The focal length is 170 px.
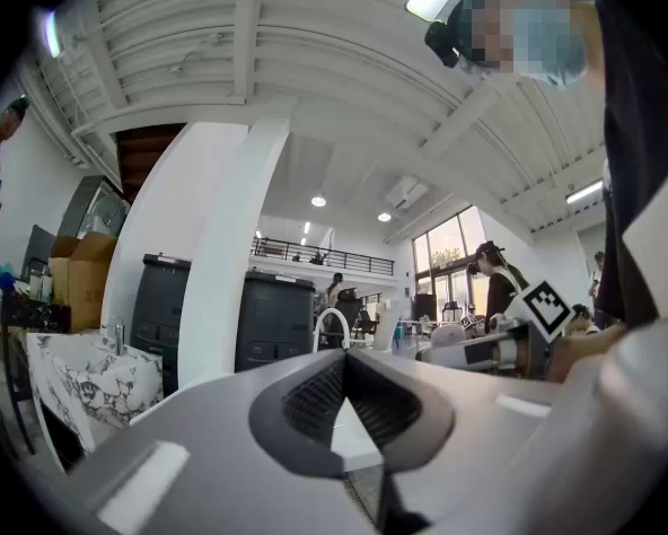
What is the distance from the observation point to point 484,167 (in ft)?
5.121

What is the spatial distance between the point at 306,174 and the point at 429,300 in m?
5.089

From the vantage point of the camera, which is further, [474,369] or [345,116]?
[345,116]

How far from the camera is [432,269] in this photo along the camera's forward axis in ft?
18.563

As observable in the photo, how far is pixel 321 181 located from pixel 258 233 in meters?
3.058

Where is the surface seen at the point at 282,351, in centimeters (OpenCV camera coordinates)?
(-32.3, 52.5, 97.7)

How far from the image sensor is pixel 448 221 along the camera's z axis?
519.9 cm

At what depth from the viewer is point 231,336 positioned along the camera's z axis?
2.479ft

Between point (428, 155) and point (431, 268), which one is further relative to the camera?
point (431, 268)

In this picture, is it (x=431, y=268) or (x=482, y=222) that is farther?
(x=431, y=268)

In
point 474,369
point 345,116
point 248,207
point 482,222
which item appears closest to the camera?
point 474,369

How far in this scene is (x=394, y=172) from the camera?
461.6cm

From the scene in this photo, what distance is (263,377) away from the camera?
6.7 cm

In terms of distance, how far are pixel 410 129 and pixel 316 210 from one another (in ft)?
17.189

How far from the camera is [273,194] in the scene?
5763mm

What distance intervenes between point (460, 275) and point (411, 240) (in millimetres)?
2821

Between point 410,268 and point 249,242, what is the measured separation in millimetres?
6677

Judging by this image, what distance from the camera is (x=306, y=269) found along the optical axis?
5.906m

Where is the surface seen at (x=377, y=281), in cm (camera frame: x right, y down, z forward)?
(172.0, 56.2, 657.5)

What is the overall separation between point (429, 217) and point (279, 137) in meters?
6.036

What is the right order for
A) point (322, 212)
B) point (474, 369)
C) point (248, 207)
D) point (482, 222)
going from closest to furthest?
1. point (474, 369)
2. point (248, 207)
3. point (482, 222)
4. point (322, 212)

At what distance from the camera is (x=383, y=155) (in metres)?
1.531

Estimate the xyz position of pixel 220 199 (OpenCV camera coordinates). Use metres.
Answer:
(-0.603, -0.362, 0.775)
